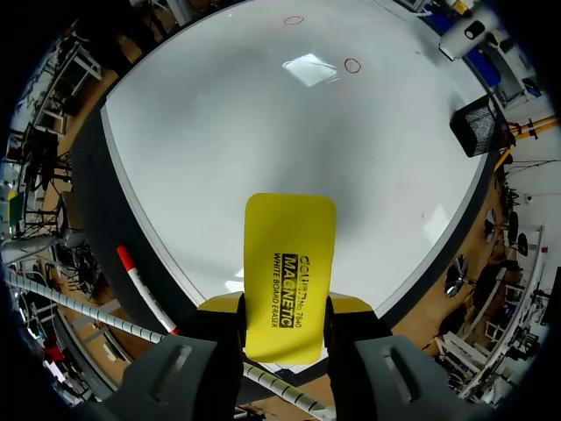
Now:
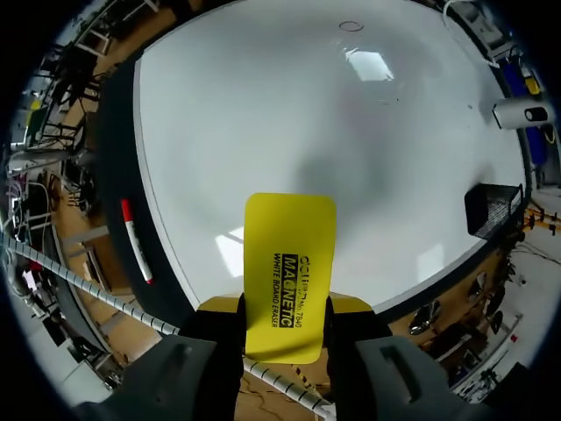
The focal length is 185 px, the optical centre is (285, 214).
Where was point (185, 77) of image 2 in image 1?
[156, 103]
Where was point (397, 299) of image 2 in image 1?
[439, 242]
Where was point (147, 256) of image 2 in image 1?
[163, 303]
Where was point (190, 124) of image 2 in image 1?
[175, 141]
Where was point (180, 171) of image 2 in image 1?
[176, 190]
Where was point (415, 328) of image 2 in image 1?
[450, 290]
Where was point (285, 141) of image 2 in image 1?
[278, 125]
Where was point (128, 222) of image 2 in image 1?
[131, 270]
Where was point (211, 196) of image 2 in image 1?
[219, 203]
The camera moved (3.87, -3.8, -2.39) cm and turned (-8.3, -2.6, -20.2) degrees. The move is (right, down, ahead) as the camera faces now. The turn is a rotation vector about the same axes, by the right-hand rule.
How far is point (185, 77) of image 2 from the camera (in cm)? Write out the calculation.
Match in image 1: (156, 103)
Lens distortion: too large to triangulate
Depth: about 18.4 cm
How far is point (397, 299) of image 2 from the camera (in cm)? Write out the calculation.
Match in image 1: (439, 242)
Lens distortion: too large to triangulate
Depth: about 21.4 cm
